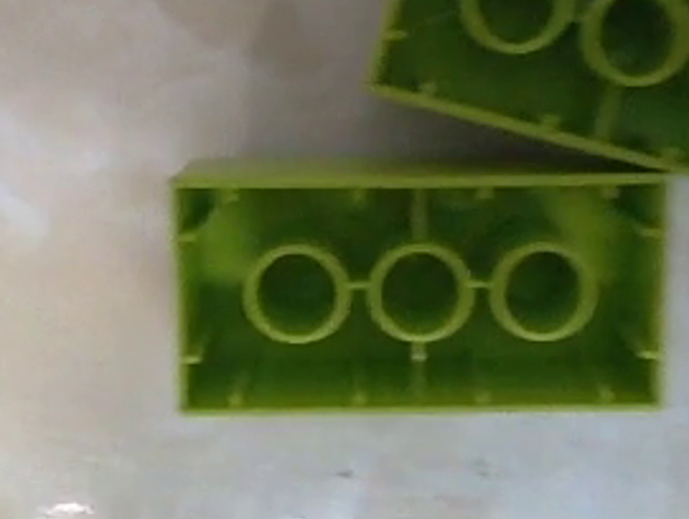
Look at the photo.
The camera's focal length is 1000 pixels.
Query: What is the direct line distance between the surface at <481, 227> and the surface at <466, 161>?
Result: 15 millimetres or so.
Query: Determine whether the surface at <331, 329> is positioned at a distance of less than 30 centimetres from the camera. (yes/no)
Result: Yes
